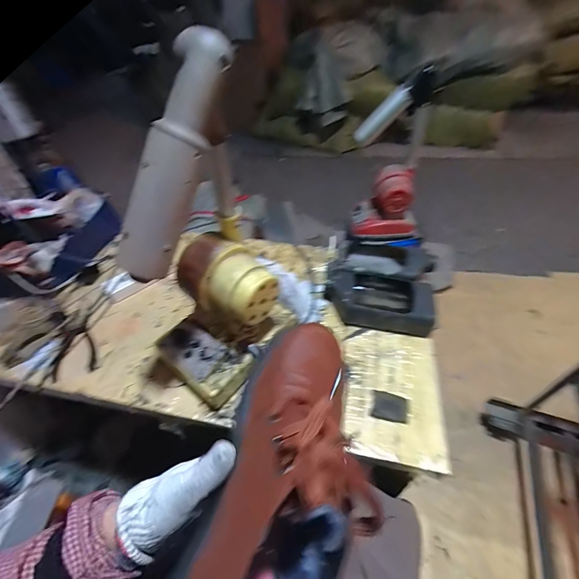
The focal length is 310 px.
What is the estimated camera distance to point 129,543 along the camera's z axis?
0.832ft

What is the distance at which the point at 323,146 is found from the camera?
234.5cm

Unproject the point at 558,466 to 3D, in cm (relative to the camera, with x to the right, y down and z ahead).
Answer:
(75.9, 49.9, 87.0)

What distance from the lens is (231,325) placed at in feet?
1.861

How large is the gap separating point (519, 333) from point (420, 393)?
3.338 feet

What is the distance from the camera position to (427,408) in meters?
0.515

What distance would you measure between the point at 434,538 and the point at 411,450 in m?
0.538

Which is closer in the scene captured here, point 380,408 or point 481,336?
point 380,408

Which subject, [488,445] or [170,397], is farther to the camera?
[488,445]

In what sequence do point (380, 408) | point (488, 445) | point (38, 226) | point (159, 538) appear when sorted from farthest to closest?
point (488, 445) > point (38, 226) > point (380, 408) > point (159, 538)

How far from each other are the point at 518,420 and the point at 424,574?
47.6 cm

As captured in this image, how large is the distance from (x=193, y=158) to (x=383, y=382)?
47.0 cm

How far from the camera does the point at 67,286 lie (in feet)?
2.348

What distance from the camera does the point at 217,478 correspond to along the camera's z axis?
24.7cm

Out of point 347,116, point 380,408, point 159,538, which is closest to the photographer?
point 159,538

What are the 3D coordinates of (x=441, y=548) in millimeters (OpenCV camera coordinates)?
(382, 651, 778)

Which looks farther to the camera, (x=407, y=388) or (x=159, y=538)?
(x=407, y=388)

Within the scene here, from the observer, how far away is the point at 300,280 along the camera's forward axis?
0.718 meters

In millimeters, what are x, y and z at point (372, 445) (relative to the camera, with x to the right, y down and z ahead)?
(128, 241, 479)

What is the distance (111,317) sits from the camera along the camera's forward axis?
0.670 meters

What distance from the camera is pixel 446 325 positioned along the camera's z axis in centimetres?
133.5

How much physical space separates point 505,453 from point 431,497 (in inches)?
10.51

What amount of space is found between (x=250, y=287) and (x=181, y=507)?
27.8 cm
